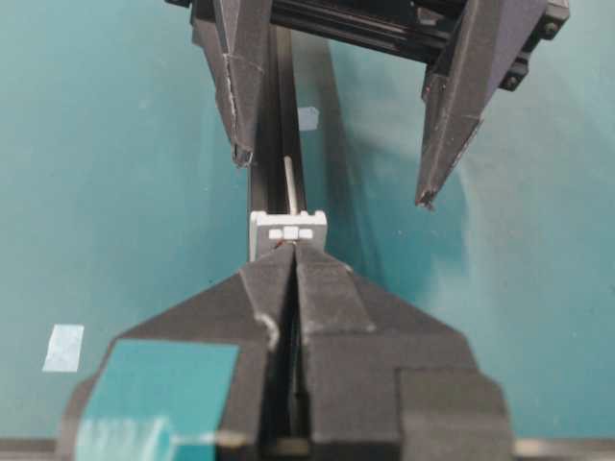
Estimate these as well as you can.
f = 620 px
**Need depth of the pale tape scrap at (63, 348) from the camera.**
8.2 in.

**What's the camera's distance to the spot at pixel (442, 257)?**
9.9 in.

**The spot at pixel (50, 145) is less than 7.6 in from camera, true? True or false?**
False.

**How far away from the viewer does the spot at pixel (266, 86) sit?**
10.2 in.

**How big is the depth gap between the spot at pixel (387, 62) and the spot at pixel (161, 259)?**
4.4 in.

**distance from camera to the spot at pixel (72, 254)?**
9.2 in.

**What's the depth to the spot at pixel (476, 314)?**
9.2 in.

